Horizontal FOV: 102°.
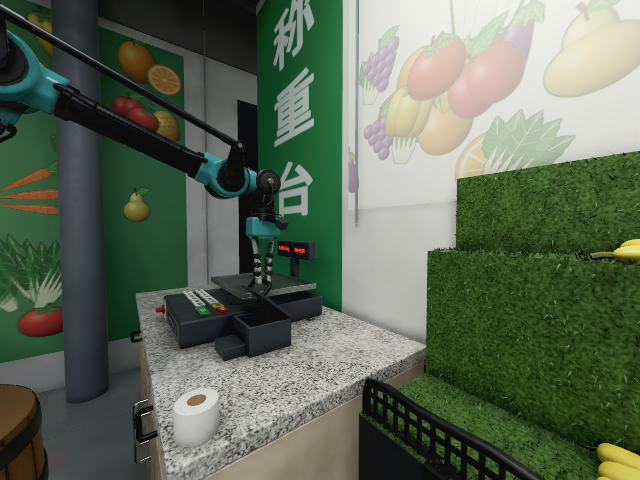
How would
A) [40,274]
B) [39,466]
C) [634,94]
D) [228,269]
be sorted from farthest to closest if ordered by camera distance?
[228,269] > [40,274] > [39,466] > [634,94]

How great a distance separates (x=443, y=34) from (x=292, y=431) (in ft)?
3.18

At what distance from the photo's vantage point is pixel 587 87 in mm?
470

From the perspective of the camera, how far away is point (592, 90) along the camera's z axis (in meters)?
0.47

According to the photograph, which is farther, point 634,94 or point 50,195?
point 50,195

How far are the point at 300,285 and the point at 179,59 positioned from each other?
2.33 m

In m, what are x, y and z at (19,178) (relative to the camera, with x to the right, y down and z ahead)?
(-1.889, -0.387, 1.636)

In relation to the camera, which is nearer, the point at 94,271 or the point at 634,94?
the point at 634,94

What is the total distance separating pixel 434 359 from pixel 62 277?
82.50 inches

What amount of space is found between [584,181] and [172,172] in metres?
2.42

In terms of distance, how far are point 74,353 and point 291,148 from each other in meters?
1.82

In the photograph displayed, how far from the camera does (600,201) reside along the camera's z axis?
44.3 cm

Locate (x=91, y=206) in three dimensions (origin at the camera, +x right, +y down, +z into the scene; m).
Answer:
(-1.430, -0.210, 1.629)

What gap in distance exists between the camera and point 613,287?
350 mm

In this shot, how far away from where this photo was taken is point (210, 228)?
233.6 centimetres

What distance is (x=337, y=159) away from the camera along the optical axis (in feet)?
3.36

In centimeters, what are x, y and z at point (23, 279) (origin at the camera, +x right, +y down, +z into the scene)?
(-189.1, 25.2, 166.0)

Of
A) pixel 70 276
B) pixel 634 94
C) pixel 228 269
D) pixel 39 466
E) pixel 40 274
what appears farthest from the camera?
pixel 228 269

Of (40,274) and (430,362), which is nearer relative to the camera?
(430,362)

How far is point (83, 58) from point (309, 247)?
728 millimetres

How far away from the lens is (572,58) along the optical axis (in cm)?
48.5

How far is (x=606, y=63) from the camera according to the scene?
451 mm

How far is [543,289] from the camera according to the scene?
40.9 centimetres
